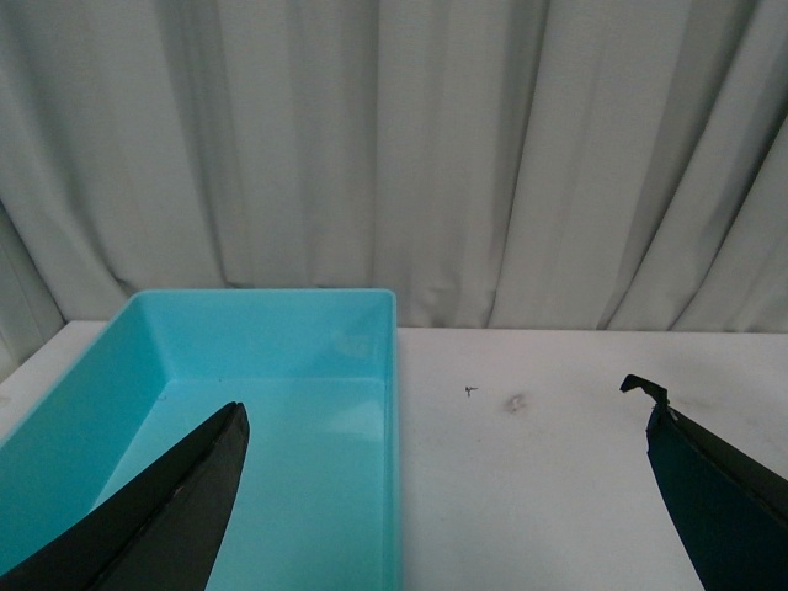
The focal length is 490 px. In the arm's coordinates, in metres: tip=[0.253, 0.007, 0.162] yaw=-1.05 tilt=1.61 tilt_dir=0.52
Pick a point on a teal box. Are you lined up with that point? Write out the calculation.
Teal box: at (285, 408)
Spot straight below the gripper: below the image
Offset right in the image ≈ -0.104 m
Offset up in the image ≈ 0.285 m
Image right, in the arm's axes = (cos(yaw), sin(yaw)) = (cos(-1.05), sin(-1.05)) = (0.498, -0.867)
Image up, in the arm's axes = (-sin(yaw), cos(yaw)) = (0.867, 0.498)
Move = offset right × image right + offset up × image up = -0.104 × (0.498, -0.867) + 0.285 × (0.867, 0.498) = (0.195, 0.232) m
Target = tip + move = (0.253, 0.007) + (0.195, 0.232) = (0.448, 0.239) m
Length of the move = √(0.195² + 0.232²) = 0.303 m
Lined up (within 0.02 m)? 0.303 ≥ 0.02, so no
